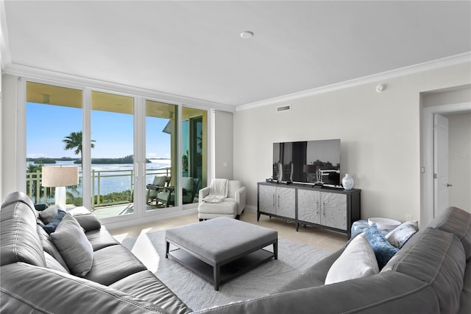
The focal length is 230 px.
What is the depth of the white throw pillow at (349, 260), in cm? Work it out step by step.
Edge pixels: (324, 283), (379, 270)
True size ≈ 30.5 cm
Apparent size = sqrt((379 - 324)^2 + (283 - 270)^2) = 57 px
Distance from the camera = focal length * true size / apparent size = 230 * 30.5 / 57 = 123.1 cm
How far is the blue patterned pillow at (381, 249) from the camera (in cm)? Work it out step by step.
Edge pixels: (364, 230), (391, 258)
True size ≈ 23.4 cm
Apparent size = sqrt((391 - 364)^2 + (258 - 230)^2) = 39 px
Distance from the camera = focal length * true size / apparent size = 230 * 23.4 / 39 = 138.0 cm
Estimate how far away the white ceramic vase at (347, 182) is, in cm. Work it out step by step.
Edge pixels: (348, 173), (348, 189)
True size ≈ 26.5 cm
Apparent size = 189 - 173 = 16 px
Distance from the camera = focal length * true size / apparent size = 230 * 26.5 / 16 = 380.9 cm
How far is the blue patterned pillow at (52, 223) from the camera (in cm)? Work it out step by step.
Edge pixels: (65, 211), (45, 232)
True size ≈ 25.4 cm
Apparent size = sqrt((65 - 45)^2 + (232 - 211)^2) = 29 px
Distance from the camera = focal length * true size / apparent size = 230 * 25.4 / 29 = 201.4 cm
